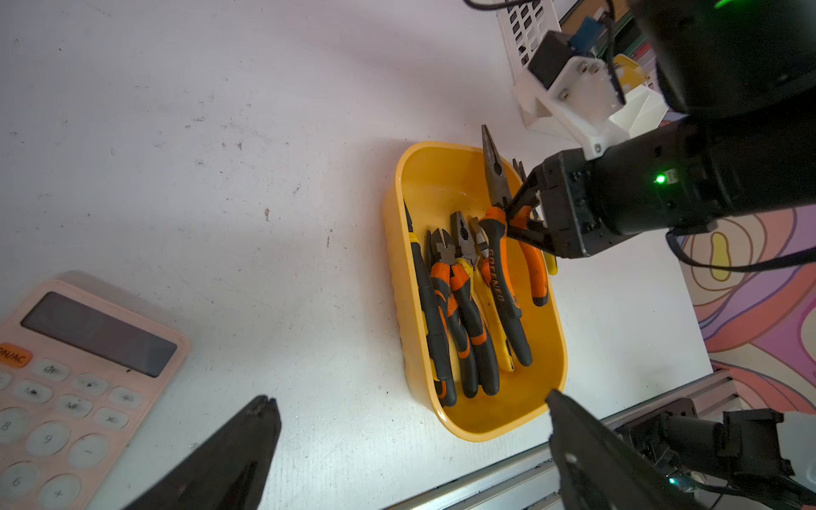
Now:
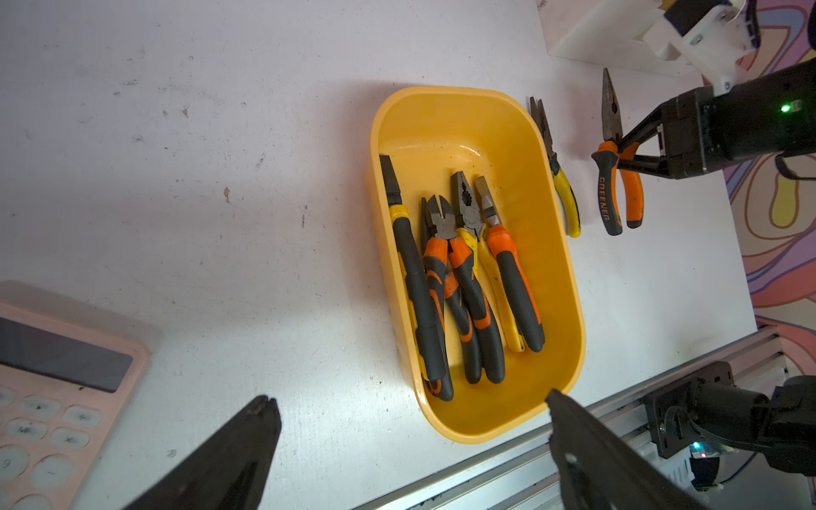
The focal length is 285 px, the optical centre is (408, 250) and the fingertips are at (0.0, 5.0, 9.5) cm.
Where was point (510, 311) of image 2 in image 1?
[502, 332]
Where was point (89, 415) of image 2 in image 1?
[131, 397]
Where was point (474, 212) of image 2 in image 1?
[470, 245]
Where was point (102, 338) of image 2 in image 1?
[153, 325]
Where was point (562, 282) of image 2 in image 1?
[545, 310]
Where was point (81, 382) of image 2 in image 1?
[129, 365]
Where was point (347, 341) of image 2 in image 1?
[359, 351]
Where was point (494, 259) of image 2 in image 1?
[487, 286]
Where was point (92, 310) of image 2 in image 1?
[142, 303]
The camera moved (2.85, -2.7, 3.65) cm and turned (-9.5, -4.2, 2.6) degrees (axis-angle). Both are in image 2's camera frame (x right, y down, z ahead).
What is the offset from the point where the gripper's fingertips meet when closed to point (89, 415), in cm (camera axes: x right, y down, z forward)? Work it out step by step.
Match in image 1: (131, 397)
Lens distortion: small
Corrected for the turn = (131, 397) rotated by (9.5, 4.2, -2.6) degrees = (190, 345)
Parallax in x = 190 − 89 = 101 px
Pixels from centre = 190 − 408 = -218 px
Depth = (focal length × move right − pixels from centre × move ahead) ÷ parallax = (285 × 2.85 − (-218) × 3.65) ÷ 101 = (812.25 − (-795.7)) ÷ 101 = 1607.95 ÷ 101 = 15.9 cm
Right of the camera ≈ -17.9 cm
Down from the camera ≈ 8.6 cm
From the fingertips = (right, down, depth) − fingertips = (-17.9, 8.6, 15.9) − (0.0, 5.0, 9.5) = (-17.9, 3.6, 6.4) cm
If I closed now, would that point be between the fingertips? no
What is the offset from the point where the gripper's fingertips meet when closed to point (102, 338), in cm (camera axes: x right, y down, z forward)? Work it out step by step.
Match in image 1: (153, 325)
Lens distortion: small
Corrected for the turn = (153, 325) rotated by (9.5, 4.2, -2.6) degrees = (198, 283)
Parallax in x = 198 − 102 = 96 px
Pixels from centre = 198 − 408 = -210 px
Depth = (focal length × move right − pixels from centre × move ahead) ÷ parallax = (285 × 2.85 − (-210) × 3.65) ÷ 96 = (812.25 − (-766.5)) ÷ 96 = 1578.75 ÷ 96 = 16.4 cm
Right of the camera ≈ -17.6 cm
Down from the camera ≈ 4.7 cm
From the fingertips = (right, down, depth) − fingertips = (-17.6, 4.7, 16.4) − (0.0, 5.0, 9.5) = (-17.6, -0.3, 6.9) cm
If I closed now, would that point be between the fingertips? no
